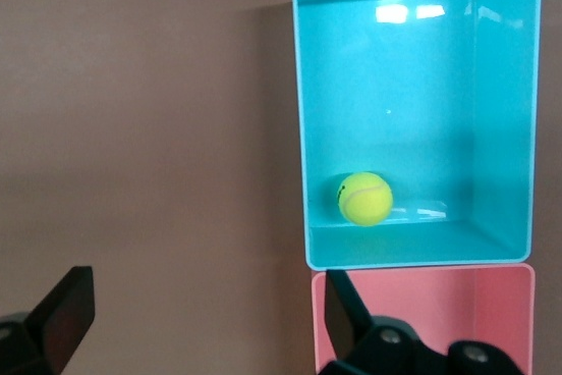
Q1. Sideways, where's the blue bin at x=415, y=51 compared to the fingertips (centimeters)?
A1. Right by 23.4 cm

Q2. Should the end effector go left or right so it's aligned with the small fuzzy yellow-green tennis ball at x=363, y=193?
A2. Right

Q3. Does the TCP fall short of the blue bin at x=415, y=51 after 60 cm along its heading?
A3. No

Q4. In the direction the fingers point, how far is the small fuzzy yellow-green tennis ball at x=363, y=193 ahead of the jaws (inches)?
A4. About 11.4 in

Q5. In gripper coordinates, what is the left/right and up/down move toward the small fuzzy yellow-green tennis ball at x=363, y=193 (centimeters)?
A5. Right by 15.9 cm, down by 4.3 cm

